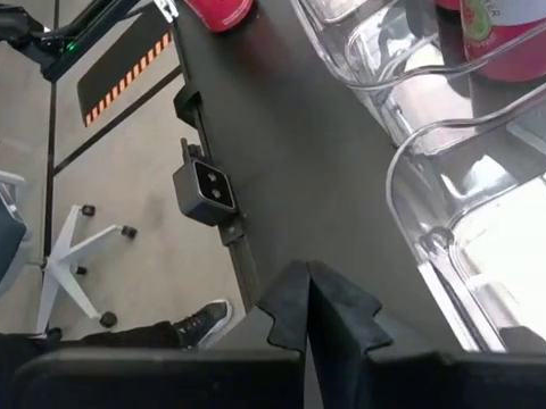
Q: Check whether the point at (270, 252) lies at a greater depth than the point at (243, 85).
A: no
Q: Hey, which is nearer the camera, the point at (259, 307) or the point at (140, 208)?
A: the point at (259, 307)
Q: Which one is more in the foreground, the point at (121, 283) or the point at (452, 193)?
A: the point at (452, 193)
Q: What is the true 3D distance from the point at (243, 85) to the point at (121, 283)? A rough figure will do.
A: 145 cm
